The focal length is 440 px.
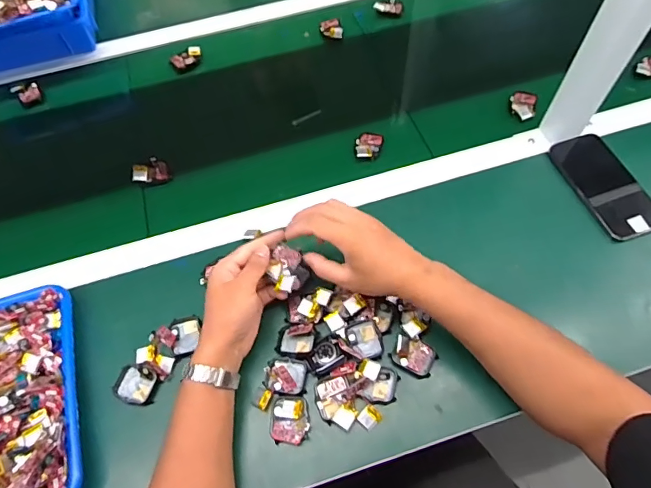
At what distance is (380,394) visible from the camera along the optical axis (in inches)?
18.38

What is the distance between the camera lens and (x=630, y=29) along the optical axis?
464mm

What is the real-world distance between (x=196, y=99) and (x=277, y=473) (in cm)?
106.8

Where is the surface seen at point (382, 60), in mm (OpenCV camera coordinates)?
(149, -486, 1161)

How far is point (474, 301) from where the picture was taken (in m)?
0.433

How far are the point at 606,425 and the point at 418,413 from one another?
16.7 cm

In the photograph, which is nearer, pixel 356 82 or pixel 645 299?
pixel 645 299

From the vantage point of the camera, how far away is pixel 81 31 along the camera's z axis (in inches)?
28.06

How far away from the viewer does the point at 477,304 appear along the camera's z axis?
1.417ft

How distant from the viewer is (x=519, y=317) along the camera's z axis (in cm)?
42.8

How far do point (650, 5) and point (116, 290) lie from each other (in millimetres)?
652

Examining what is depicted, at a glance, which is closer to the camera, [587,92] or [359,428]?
[359,428]

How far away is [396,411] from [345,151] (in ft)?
1.140

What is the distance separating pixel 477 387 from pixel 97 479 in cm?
40.2

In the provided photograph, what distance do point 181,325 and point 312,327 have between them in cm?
15.5

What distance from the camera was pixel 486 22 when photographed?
89.6cm

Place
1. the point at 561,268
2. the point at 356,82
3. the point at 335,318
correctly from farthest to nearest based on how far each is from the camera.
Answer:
1. the point at 356,82
2. the point at 561,268
3. the point at 335,318

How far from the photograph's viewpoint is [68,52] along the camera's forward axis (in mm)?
728

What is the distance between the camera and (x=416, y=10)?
930 millimetres

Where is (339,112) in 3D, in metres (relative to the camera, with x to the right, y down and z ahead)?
(0.041, -0.384, 1.283)

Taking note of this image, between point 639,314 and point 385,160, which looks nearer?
point 639,314

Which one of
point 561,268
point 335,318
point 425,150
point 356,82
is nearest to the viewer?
point 335,318

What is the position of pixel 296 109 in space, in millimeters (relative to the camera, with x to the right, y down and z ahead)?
(-86, -396, 1291)
